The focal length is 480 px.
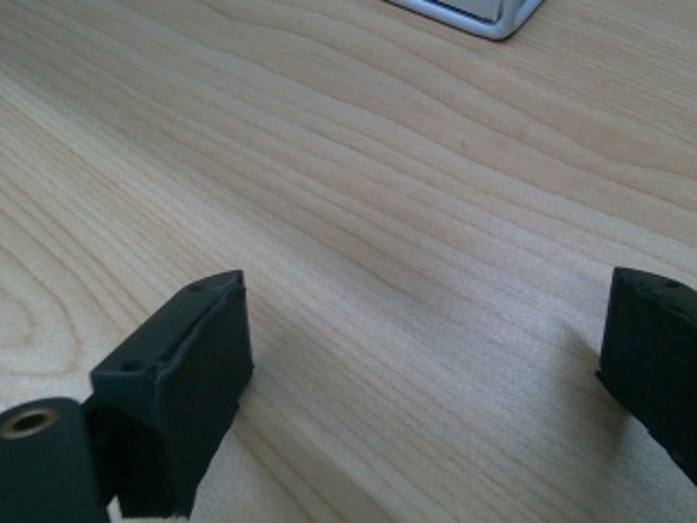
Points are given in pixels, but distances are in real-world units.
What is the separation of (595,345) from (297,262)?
72 mm

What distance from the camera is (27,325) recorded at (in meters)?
0.114

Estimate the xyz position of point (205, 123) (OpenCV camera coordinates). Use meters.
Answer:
(-0.042, -0.041, 0.143)

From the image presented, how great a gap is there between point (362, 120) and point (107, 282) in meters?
0.080

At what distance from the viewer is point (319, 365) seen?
4.13 inches

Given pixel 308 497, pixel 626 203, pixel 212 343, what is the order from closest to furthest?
1. pixel 212 343
2. pixel 308 497
3. pixel 626 203

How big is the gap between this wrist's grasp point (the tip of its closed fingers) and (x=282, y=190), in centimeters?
4.7

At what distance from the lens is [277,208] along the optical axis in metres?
0.126

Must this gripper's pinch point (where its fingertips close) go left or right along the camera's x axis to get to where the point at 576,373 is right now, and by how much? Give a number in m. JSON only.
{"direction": "right", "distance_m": 0.032}

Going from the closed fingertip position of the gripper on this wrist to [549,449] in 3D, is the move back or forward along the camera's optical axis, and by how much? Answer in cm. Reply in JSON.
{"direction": "back", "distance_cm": 1.9}

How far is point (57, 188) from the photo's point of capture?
0.438ft

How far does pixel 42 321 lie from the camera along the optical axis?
114 mm

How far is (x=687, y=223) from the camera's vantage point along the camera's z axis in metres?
0.116

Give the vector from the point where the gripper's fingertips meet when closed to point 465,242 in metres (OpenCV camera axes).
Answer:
(0.011, -0.011, 0.006)

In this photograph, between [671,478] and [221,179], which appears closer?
[671,478]

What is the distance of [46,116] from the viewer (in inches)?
5.79

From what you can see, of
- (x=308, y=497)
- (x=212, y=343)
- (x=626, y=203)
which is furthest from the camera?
(x=626, y=203)

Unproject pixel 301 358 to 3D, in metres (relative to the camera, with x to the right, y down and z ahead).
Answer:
(-0.010, 0.021, 0.106)

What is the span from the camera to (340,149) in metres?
0.135

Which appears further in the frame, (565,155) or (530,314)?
(565,155)

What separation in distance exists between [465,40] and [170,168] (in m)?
0.102

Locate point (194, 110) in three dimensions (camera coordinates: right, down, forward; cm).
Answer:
(-4.6, -4.5, 14.5)

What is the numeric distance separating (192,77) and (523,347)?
5.00 inches

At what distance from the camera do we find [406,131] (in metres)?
0.136

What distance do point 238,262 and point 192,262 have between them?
0.037 feet

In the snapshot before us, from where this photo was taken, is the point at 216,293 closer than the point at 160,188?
Yes
